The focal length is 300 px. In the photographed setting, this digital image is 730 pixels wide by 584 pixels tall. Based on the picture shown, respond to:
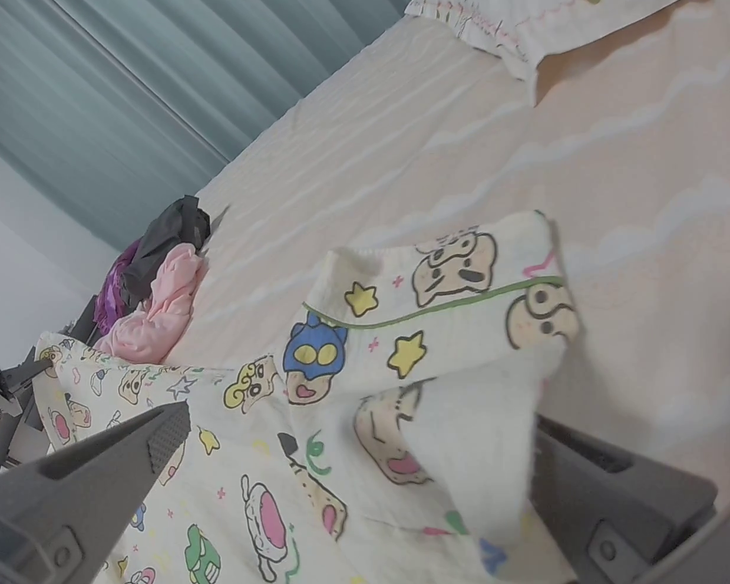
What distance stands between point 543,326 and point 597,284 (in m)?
0.029

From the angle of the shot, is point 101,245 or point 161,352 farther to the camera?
point 101,245

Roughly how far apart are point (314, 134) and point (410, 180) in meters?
0.377

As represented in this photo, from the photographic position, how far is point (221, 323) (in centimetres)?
31.2

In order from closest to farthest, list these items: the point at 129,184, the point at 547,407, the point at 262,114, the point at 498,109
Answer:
the point at 547,407
the point at 498,109
the point at 262,114
the point at 129,184

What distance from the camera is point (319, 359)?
0.179 meters

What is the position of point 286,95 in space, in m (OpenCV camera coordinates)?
(-0.356, -0.921, 1.220)

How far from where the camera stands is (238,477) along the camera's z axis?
173mm

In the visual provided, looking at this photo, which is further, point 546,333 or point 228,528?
point 228,528

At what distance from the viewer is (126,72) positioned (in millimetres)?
1027

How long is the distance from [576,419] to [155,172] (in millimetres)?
2161

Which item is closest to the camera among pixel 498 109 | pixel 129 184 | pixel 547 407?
pixel 547 407

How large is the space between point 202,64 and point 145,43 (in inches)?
13.30

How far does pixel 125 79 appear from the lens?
1055 millimetres

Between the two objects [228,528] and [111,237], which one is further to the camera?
[111,237]

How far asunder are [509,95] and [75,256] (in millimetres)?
3023

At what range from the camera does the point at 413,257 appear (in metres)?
0.185

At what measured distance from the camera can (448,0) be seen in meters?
0.373

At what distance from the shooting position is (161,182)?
1.615 meters

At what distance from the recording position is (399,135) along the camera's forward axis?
288mm

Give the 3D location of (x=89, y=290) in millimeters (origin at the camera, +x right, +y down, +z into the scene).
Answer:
(-2281, 55, 1944)

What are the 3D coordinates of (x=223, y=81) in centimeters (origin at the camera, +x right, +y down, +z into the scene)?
(-66.2, -100.1, 114.8)

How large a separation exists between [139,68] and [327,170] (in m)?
1.592
